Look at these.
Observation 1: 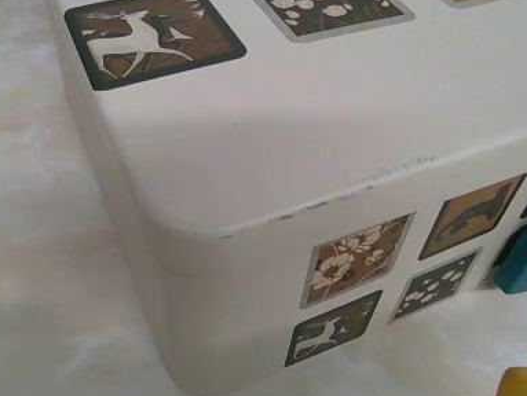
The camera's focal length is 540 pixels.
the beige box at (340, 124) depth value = 120 millimeters
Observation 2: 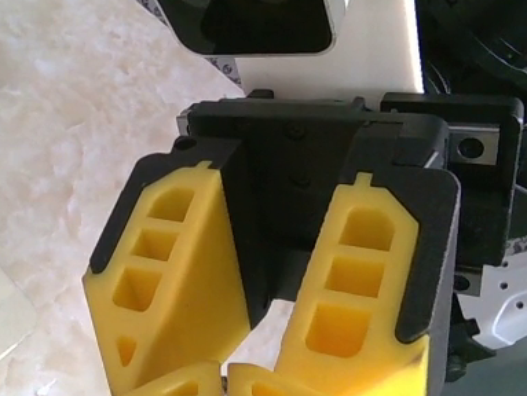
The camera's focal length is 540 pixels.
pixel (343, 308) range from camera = 105 millimeters
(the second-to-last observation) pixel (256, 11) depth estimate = 147 millimeters
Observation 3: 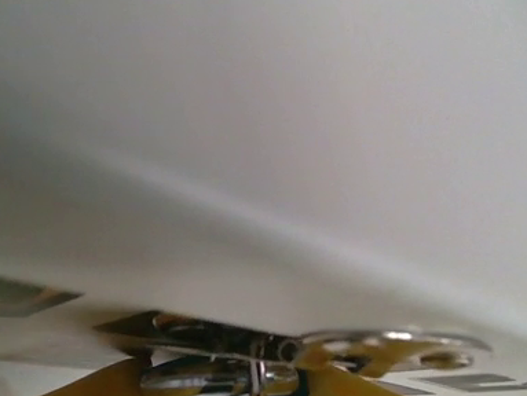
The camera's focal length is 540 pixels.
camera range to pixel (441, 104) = 64 millimeters
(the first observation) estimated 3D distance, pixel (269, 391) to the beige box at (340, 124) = 88 millimeters
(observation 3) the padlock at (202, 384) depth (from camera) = 81 millimeters
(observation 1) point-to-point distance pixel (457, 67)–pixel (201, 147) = 69 millimeters
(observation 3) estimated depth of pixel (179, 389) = 80 millimeters
